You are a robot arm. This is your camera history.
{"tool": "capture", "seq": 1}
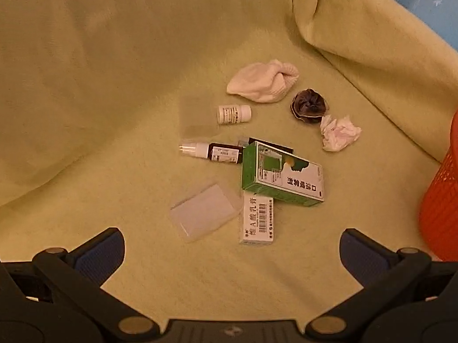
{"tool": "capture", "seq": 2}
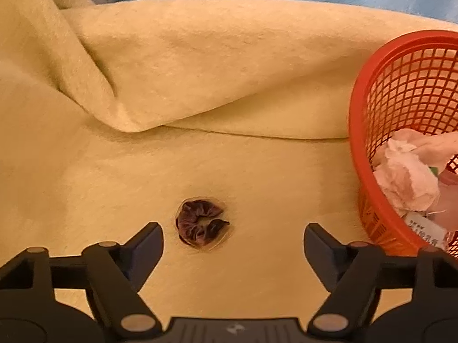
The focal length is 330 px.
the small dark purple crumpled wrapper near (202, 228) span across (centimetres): 5.4
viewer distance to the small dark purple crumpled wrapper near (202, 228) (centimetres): 31.7
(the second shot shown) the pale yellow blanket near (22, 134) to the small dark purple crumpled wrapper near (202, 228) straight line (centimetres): 19.6
